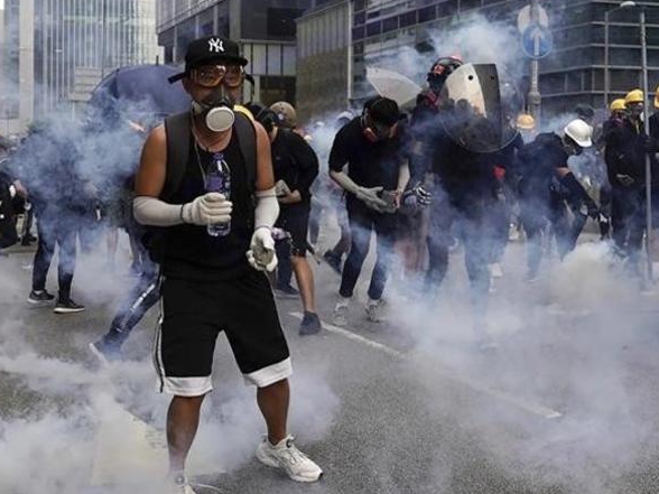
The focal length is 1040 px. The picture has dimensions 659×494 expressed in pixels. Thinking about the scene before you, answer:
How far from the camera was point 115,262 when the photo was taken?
40.8 ft

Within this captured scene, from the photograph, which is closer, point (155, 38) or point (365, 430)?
point (365, 430)

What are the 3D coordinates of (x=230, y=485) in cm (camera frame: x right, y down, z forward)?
(-40, 97, 421)

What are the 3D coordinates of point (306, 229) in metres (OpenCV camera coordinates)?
(-0.20, -0.15, 8.87)

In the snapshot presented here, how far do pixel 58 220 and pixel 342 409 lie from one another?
467 centimetres

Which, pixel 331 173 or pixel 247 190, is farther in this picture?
pixel 331 173

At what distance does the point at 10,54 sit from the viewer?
1505 cm

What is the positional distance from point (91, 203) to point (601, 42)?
29.4 ft

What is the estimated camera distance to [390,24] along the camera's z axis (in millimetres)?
15338

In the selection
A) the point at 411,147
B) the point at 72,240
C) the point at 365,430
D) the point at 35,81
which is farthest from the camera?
the point at 35,81

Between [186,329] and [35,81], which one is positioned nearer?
[186,329]

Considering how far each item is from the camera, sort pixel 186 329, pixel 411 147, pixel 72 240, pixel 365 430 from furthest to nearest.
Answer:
pixel 72 240 → pixel 411 147 → pixel 365 430 → pixel 186 329

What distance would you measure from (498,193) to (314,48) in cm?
1594

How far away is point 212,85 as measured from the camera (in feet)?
12.5

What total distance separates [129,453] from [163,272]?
108 centimetres

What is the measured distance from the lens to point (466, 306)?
27.9ft

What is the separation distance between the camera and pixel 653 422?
16.7 ft

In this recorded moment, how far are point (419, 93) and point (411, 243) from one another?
113cm

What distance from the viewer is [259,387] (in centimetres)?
409

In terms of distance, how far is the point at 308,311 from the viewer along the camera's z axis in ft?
25.3

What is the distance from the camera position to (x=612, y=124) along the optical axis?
400 inches

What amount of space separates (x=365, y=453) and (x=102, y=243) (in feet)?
25.4

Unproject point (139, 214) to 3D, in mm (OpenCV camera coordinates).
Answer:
(-698, -119, 3793)
